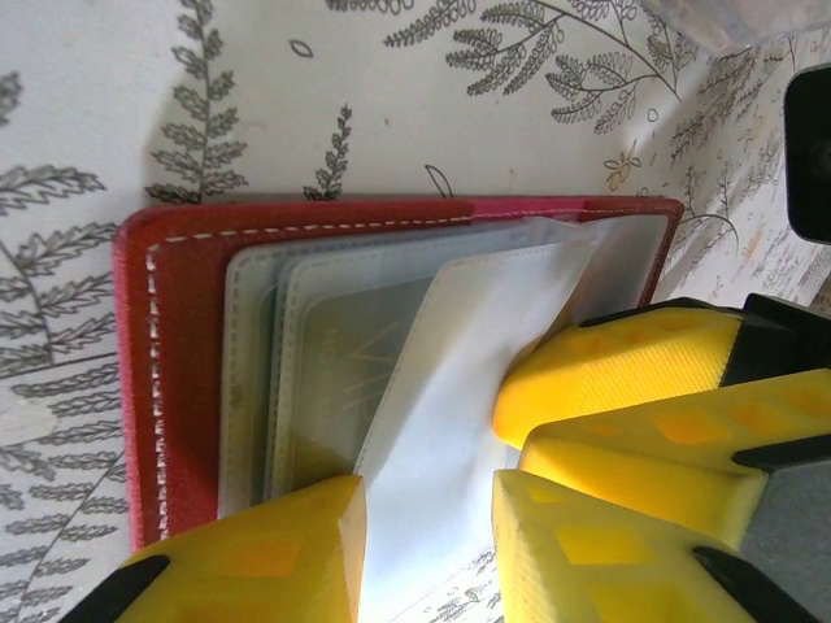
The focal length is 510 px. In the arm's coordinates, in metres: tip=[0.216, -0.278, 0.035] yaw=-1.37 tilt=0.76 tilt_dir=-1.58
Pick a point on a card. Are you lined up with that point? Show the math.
Card: pixel (338, 377)
Going straight down, the gripper lands at: (386, 458)
Error right in the picture ≈ -0.008 m
Error up in the picture ≈ 0.027 m
Picture right, in the arm's axes = (cos(yaw), sin(yaw)) = (cos(-1.37), sin(-1.37)) = (0.199, -0.980)
Picture up, in the arm's axes = (-sin(yaw), cos(yaw)) = (0.980, 0.199)
Move = error right * picture right + error up * picture up = -0.008 * (0.199, -0.980) + 0.027 * (0.980, 0.199) = (0.025, 0.013) m
Target = tip + move = (0.216, -0.278) + (0.025, 0.013) = (0.241, -0.265) m
Length of the move = sqrt(0.025^2 + 0.013^2) = 0.028 m
Lined up (within 0.02 m)? 0.028 >= 0.02, so no
